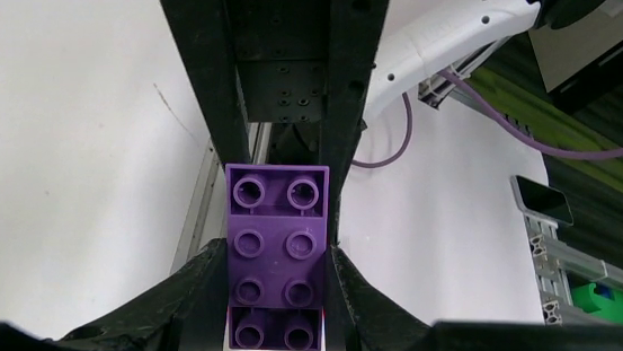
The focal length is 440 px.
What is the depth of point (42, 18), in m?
0.52
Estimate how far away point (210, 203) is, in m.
0.51
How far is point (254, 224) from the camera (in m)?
0.14
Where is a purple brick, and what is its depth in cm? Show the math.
Position in the image: (277, 201)
Edge pixels: (277, 166), (277, 349)
Size in the image = 349 - 166 = 183 px
Physical size ≈ 6.3 cm
Depth = focal length × physical size / size in the image = 440 × 6.3 / 183 = 15.1 cm
